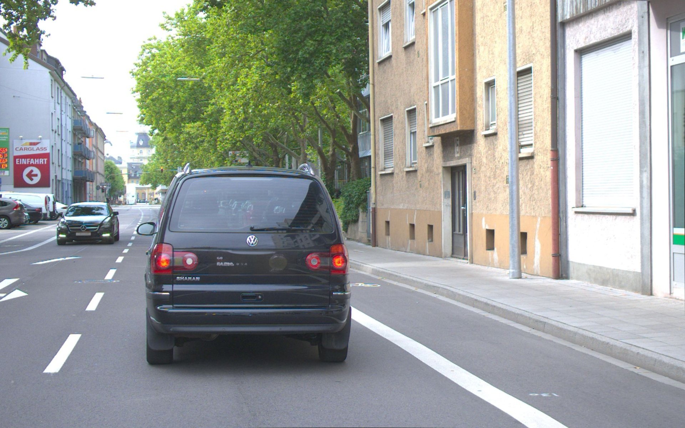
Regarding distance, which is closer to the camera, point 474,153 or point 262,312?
point 262,312

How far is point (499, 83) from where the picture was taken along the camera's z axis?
22635mm

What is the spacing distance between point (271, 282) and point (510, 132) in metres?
13.0

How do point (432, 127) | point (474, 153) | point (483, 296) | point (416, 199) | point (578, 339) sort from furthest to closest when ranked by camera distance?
1. point (416, 199)
2. point (432, 127)
3. point (474, 153)
4. point (483, 296)
5. point (578, 339)

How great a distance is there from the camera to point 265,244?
9.58m

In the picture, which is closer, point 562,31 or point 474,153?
point 562,31

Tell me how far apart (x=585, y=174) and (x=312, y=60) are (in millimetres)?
20475

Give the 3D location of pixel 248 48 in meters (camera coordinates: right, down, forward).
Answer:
(-4.73, -8.22, 62.87)

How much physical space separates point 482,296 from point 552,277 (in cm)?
313

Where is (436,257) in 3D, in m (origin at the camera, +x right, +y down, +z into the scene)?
(2.10, 1.03, 26.68)

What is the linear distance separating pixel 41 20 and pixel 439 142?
31397 mm

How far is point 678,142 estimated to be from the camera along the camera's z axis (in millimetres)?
14793

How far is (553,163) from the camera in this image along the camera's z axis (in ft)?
63.9

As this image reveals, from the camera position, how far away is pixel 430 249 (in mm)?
28272

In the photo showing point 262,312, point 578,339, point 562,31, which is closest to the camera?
point 262,312

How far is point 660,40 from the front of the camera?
50.2 ft

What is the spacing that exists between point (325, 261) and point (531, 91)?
12.1 metres

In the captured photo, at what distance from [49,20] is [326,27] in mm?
20692

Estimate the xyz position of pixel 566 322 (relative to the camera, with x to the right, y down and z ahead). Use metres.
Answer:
(2.47, 1.22, 13.32)

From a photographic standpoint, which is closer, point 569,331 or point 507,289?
point 569,331

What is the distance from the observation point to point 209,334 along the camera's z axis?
9408 millimetres

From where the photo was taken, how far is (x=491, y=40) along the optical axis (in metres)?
22.9

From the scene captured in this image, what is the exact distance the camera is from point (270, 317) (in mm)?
9474
